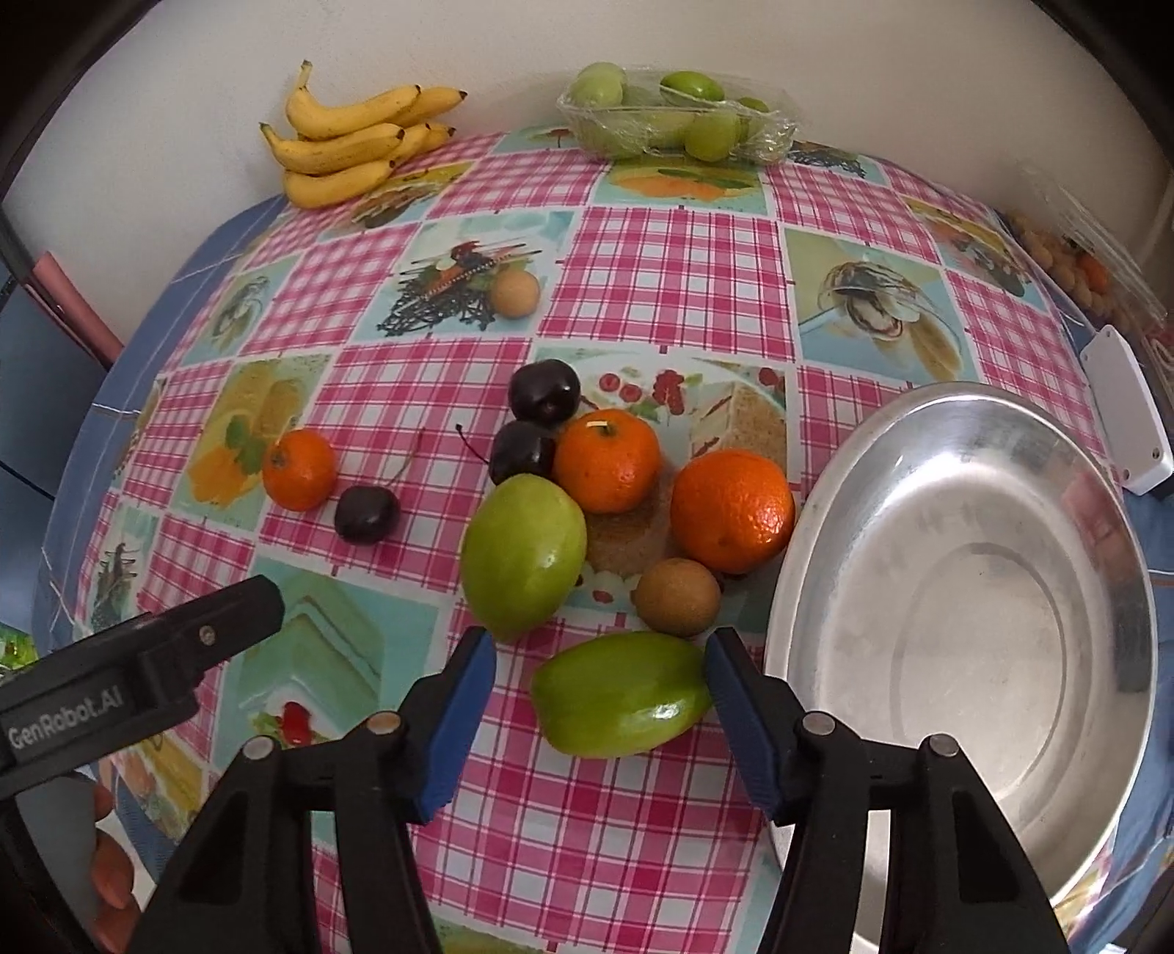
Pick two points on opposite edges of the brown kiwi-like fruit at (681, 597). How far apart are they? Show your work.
True size ≈ 2.7 cm
Opposite edges: (637, 584), (718, 608)
Apparent size = sqrt((718 - 637)^2 + (608 - 584)^2) = 84 px
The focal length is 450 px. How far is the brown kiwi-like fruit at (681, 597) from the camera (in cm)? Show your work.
Depth = focal length * true size / apparent size = 450 * 2.7 / 84 = 14.5 cm
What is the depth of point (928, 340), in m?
0.185
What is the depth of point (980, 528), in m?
0.145
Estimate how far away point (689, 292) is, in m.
0.208
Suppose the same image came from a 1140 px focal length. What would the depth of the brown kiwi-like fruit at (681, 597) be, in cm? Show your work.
Depth = focal length * true size / apparent size = 1140 * 2.7 / 84 = 36.6 cm
